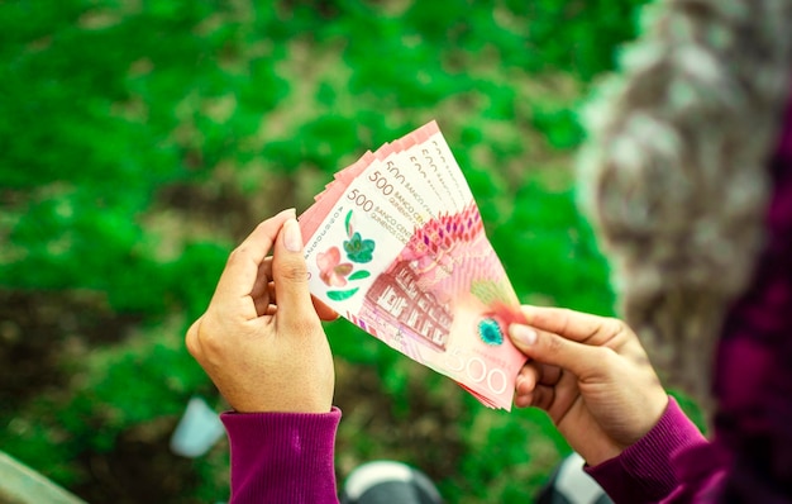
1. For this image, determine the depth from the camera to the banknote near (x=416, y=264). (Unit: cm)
The camera is 53.8 centimeters from the banknote near (x=416, y=264).
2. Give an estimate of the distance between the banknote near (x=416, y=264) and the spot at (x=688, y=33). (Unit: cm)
approx 24.6 centimeters
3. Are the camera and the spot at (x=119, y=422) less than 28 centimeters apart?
No
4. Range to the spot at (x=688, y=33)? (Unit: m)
It's about 0.318 meters away.
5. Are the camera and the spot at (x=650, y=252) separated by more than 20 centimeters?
Yes
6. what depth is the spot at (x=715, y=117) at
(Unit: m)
That's 0.315 meters.
